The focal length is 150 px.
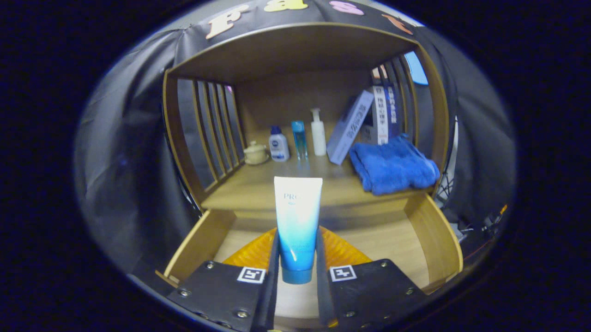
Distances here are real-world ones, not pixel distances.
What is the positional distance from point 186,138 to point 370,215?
758 millimetres

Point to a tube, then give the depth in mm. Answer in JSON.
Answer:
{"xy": [298, 226], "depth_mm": 116}

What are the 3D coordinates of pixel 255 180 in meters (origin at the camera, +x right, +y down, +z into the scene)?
(-0.115, 0.025, 0.391)

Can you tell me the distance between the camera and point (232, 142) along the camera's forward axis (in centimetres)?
47.3

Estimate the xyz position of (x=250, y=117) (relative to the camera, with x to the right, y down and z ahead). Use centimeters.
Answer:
(-18.3, -24.2, 52.5)

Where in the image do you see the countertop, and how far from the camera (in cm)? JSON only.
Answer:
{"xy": [258, 186], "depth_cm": 35.3}

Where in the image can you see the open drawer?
(434, 240)

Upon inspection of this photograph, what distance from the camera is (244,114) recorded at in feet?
1.704

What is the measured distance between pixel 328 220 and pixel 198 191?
0.329 m

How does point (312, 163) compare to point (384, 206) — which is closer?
point (384, 206)

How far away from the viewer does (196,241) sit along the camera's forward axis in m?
0.231

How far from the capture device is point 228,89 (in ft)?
1.461

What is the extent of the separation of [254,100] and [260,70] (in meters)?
0.152

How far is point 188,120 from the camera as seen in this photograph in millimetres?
489

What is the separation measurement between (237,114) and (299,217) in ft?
1.764

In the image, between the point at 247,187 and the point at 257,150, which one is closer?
the point at 247,187

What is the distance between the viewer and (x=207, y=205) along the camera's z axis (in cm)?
29.3

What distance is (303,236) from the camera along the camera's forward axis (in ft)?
0.377

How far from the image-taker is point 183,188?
578mm
